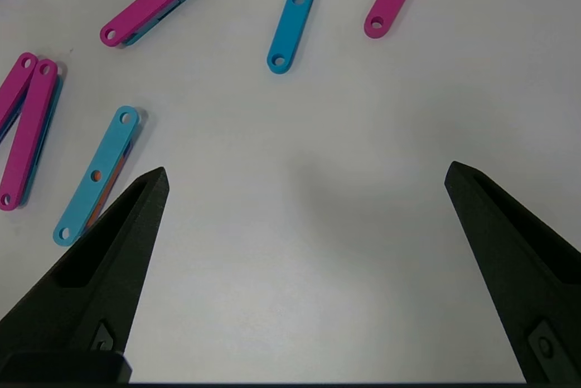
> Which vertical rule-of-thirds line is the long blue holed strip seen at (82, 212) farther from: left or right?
right
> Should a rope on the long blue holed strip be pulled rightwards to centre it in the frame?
yes
